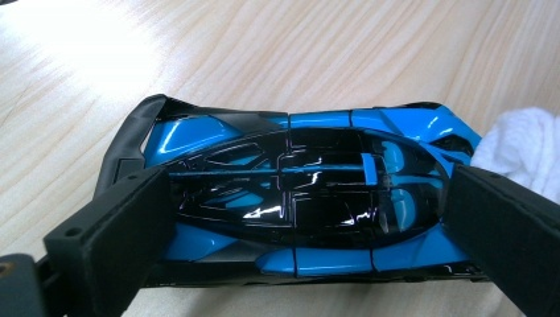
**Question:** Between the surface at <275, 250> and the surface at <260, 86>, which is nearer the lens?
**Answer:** The nearer one is the surface at <275, 250>.

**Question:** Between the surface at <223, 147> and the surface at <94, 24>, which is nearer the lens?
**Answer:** The nearer one is the surface at <223, 147>.

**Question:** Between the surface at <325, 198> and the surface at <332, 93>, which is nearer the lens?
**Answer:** The nearer one is the surface at <325, 198>.

